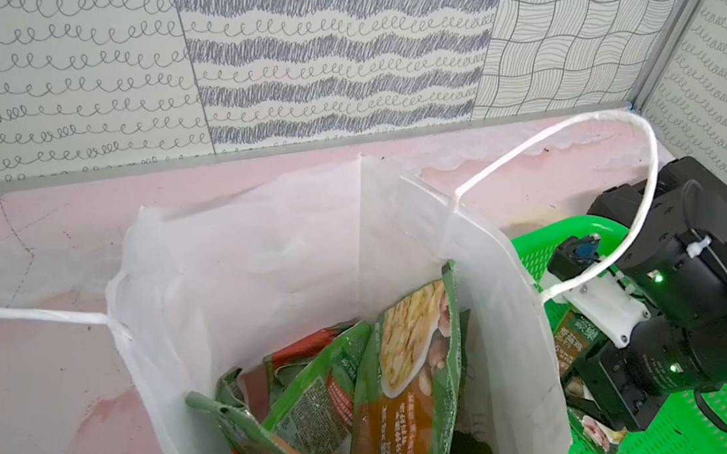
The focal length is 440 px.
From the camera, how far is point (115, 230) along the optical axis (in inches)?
22.86

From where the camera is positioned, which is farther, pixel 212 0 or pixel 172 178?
pixel 172 178

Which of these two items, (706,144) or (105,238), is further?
(706,144)

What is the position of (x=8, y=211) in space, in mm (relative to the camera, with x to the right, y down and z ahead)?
(-384, -10, 593)

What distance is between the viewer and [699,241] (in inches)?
8.64

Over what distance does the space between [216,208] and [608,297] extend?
27.6cm

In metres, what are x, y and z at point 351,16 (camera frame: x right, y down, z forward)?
(-0.007, -0.250, 0.614)

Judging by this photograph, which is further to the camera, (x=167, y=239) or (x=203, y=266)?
(x=203, y=266)

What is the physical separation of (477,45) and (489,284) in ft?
1.774

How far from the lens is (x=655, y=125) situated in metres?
0.855

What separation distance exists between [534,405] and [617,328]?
14.8 cm

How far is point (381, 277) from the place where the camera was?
0.344 m

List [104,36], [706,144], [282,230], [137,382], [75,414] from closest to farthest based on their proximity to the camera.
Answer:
[137,382]
[282,230]
[75,414]
[104,36]
[706,144]

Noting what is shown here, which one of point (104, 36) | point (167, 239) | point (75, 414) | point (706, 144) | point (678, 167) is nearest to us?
point (167, 239)

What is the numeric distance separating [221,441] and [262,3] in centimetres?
49.2

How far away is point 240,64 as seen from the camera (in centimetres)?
62.1

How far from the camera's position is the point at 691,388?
27.6 cm

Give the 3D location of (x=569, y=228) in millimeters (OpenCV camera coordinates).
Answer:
(237, 2, 476)

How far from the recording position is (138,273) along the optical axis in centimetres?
24.3

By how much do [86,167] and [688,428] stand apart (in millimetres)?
787

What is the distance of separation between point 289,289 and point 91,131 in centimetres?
42.0

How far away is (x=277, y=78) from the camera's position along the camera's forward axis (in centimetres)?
64.6

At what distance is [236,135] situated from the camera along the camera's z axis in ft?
2.254
